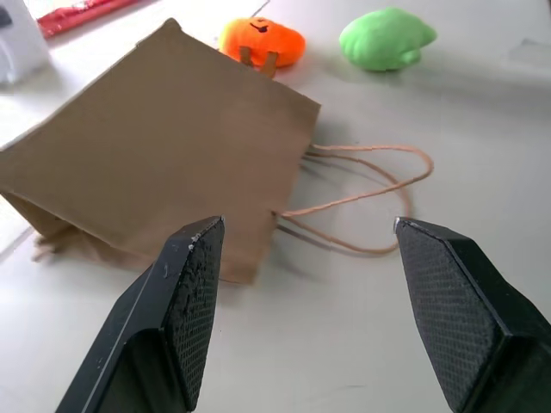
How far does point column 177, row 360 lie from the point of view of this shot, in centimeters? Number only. 6.3
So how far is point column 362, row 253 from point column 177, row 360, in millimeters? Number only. 188
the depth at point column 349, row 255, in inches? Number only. 9.2
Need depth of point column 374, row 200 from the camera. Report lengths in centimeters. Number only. 26.4
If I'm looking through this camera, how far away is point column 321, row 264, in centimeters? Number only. 23.1
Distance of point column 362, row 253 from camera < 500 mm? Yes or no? yes
